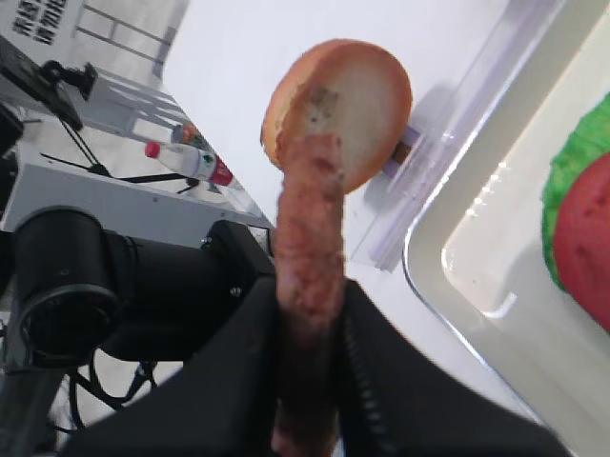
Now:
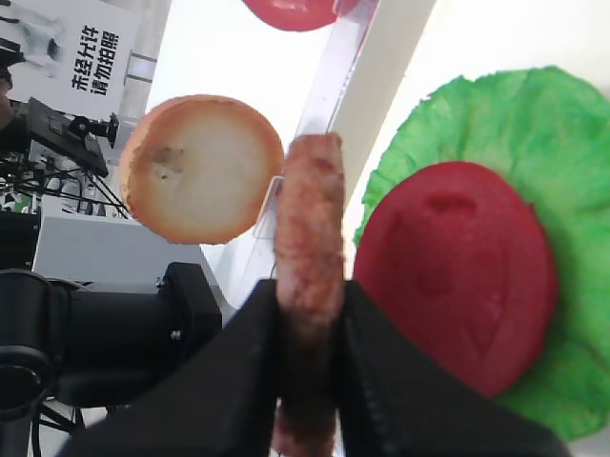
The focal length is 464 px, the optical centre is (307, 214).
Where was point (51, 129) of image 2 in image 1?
[23, 69]
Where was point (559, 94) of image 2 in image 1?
out of view
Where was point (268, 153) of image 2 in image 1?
[397, 112]
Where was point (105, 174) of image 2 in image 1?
[79, 127]
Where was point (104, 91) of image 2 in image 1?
[49, 41]
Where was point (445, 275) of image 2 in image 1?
out of view
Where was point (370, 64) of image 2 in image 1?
[556, 32]
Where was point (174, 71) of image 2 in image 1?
[217, 24]
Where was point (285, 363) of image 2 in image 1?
on the gripper
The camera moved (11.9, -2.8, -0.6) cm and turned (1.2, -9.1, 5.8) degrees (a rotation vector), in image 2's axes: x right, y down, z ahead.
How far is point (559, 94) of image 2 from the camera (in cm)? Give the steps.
In image 1: out of view, so can't triangulate
Depth ≈ 13.6 cm
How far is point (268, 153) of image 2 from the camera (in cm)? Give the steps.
In image 1: (397, 112)
Lens distortion: small
Corrected for the turn = (397, 112) rotated by (-1.2, 9.1, -5.8) degrees = (465, 105)
Disparity in x = 465 − 268 = 197 px
Pixels from centre = 465 − 307 = 158 px
Depth = (focal length × move right − pixels from centre × move ahead) / disparity = (464 × 11.9 − 158 × (-0.6)) / 197 = (5521.6 − (-94.8)) / 197 = 5616.4 / 197 = 28.5 cm
